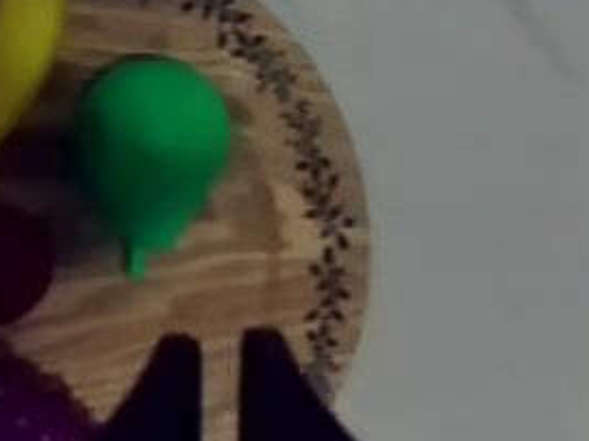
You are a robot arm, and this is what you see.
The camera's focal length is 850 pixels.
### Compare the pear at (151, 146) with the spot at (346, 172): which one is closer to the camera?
The pear at (151, 146) is closer.

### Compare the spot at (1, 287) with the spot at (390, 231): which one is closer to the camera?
The spot at (1, 287) is closer.

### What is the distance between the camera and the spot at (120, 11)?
Its depth is about 0.362 m.

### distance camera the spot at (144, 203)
I'd say 0.339 m.

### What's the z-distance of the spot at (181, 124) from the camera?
About 0.335 m from the camera.

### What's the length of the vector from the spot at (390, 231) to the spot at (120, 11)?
They're about 0.177 m apart.

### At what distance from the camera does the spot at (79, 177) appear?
About 0.363 m.

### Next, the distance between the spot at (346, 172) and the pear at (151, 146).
Close to 0.114 m.

